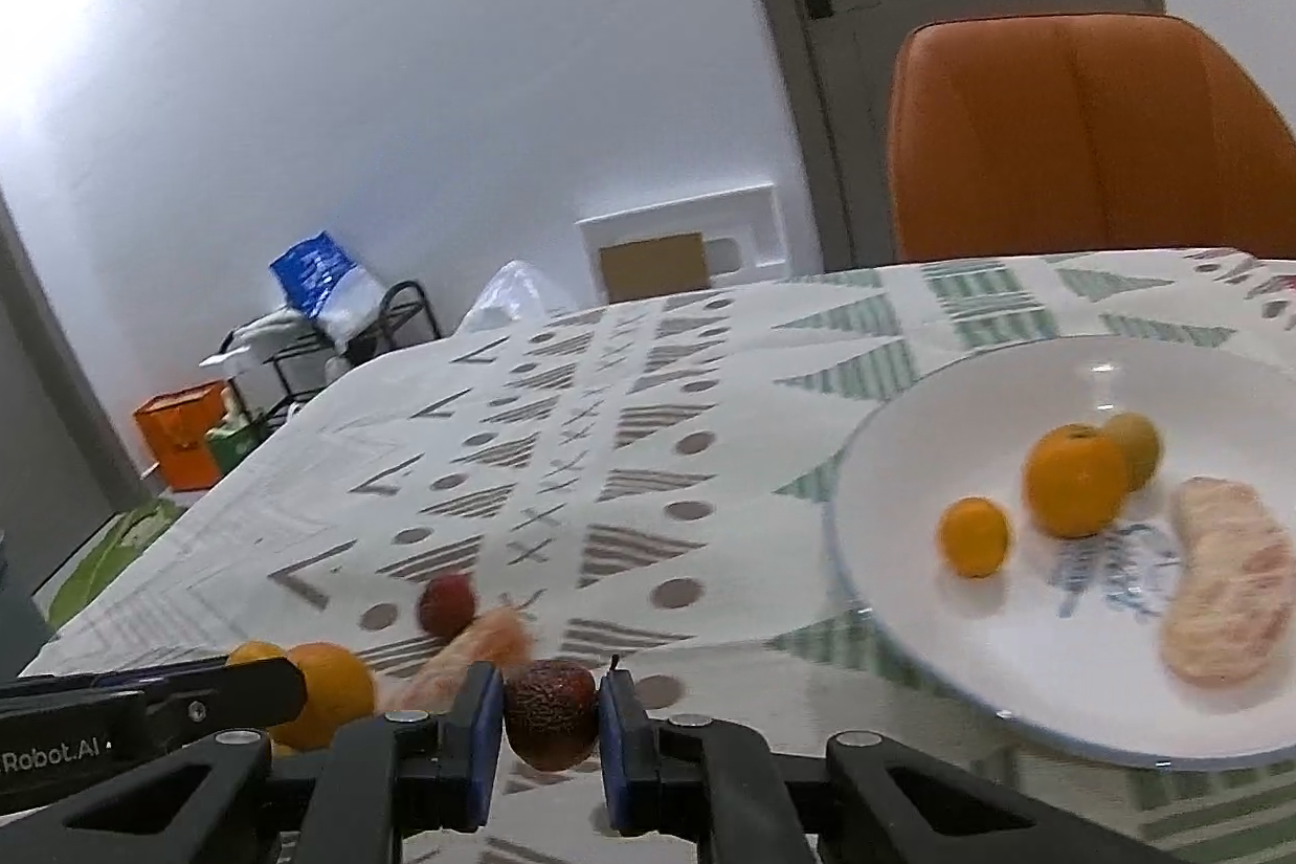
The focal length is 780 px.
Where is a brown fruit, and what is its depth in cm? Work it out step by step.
Position in the image: (548, 695)
Endpoints: (551, 660), (551, 772)
Size in the image = 772 - 660 = 112 px
Real size ≈ 1.9 cm
Depth = focal length · real size / size in the image = 780 · 1.9 / 112 = 13.2 cm
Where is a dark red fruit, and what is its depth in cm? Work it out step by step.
Position in the image: (449, 597)
Endpoints: (433, 636), (464, 574)
Size in the image = √((464 - 433)² + (636 - 574)²) = 69 px
Real size ≈ 2.6 cm
Depth = focal length · real size / size in the image = 780 · 2.6 / 69 = 29.4 cm
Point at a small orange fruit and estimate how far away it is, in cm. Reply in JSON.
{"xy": [1077, 469], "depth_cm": 21.1}
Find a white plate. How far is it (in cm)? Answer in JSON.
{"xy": [1066, 663], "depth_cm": 18.7}
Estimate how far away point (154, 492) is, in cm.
263.5
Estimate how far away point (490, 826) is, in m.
0.21
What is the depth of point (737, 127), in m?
1.51
